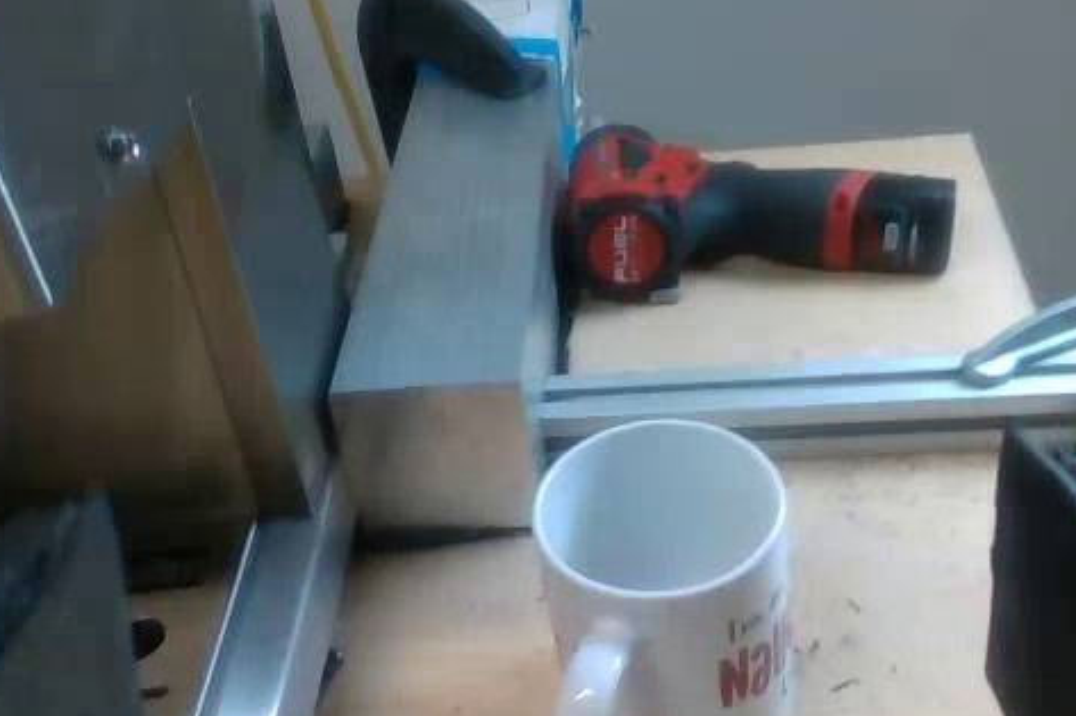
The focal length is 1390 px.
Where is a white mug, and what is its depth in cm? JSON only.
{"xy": [663, 623], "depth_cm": 41.4}
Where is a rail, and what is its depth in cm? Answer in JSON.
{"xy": [833, 389], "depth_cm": 57.8}
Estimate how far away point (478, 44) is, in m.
0.758
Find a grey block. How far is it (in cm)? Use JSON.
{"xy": [458, 271], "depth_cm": 60.1}
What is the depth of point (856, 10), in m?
1.351
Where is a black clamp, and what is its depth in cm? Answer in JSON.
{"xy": [435, 32], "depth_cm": 77.4}
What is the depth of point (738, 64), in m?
1.394
